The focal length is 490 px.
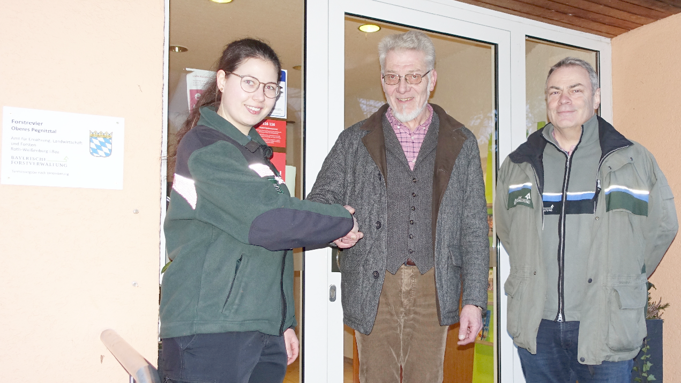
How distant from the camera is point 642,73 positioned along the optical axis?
3240 millimetres

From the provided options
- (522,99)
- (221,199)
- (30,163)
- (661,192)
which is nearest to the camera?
(221,199)

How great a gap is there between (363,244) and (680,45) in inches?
100.0

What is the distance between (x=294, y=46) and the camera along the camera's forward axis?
96.3 inches

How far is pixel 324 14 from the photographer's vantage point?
2492mm

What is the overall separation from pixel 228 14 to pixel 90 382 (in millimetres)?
1664

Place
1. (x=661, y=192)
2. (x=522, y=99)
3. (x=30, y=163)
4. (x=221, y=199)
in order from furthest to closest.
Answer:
(x=522, y=99) → (x=661, y=192) → (x=30, y=163) → (x=221, y=199)

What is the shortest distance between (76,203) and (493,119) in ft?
7.58

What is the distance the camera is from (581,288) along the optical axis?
2.03m

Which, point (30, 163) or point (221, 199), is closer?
point (221, 199)

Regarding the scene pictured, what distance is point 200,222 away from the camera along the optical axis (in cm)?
143

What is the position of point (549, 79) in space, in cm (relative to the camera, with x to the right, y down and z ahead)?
(97, -52, 227)

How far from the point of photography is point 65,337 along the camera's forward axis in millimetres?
1816

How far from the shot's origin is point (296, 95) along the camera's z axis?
95.6 inches

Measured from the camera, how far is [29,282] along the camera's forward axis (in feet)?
5.83

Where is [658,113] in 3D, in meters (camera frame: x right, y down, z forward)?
(2.04, -0.50, 3.14)

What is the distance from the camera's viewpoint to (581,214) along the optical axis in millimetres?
2062

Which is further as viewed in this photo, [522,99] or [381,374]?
[522,99]

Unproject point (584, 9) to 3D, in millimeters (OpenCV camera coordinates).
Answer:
(1476, -1100, 2973)

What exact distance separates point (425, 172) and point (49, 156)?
1.45 m

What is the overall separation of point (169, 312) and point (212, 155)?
46cm

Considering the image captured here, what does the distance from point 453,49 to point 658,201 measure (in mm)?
1375

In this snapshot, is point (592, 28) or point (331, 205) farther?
point (592, 28)
